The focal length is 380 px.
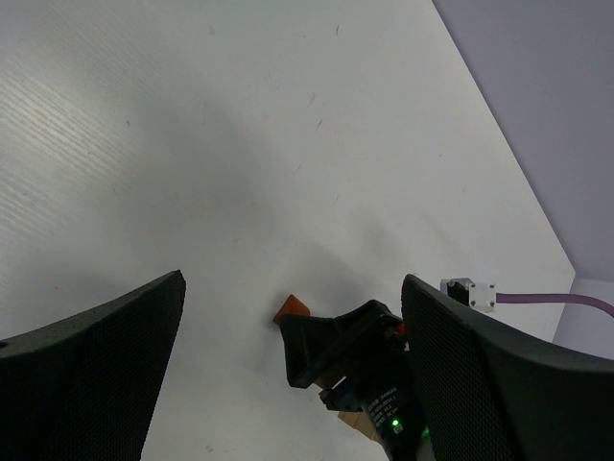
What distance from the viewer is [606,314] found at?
0.852 m

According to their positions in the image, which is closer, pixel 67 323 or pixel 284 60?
pixel 67 323

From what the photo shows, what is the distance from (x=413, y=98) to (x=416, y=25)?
0.095 meters

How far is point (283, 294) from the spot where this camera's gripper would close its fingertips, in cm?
27.0

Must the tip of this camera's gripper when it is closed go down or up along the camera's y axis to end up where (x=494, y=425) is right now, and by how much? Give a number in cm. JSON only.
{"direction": "down", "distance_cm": 2.1}

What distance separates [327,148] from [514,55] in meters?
0.314

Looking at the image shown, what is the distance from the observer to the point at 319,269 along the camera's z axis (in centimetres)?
44.0

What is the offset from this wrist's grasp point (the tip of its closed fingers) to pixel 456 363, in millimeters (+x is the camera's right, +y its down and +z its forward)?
(43, 15, -57)

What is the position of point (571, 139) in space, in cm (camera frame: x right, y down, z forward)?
(42.1, -14.7, 58.8)

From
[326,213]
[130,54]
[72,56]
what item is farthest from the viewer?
[326,213]

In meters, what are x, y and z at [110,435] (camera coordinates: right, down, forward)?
(-0.050, 0.052, 0.094)

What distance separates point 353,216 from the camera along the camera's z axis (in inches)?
18.23

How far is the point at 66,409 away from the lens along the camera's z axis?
7.7 centimetres

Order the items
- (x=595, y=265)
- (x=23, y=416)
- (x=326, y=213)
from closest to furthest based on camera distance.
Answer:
(x=23, y=416), (x=326, y=213), (x=595, y=265)

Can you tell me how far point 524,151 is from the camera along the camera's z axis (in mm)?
660

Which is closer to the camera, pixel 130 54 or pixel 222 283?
pixel 130 54

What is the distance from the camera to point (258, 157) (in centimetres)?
38.0

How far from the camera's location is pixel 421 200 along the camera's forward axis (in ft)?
1.763

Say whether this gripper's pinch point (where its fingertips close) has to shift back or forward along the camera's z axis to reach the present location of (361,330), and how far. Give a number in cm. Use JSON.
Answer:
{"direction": "forward", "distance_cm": 13.5}

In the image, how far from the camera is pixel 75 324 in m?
0.092

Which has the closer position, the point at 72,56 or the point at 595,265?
the point at 72,56

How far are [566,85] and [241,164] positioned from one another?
0.469 meters

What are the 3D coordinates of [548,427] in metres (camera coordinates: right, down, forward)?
(0.039, 0.031, 0.060)

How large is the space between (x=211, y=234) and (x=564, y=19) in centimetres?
48.2

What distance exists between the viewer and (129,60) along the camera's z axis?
0.304m

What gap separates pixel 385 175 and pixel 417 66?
15.9 centimetres

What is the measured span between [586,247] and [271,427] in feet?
2.568
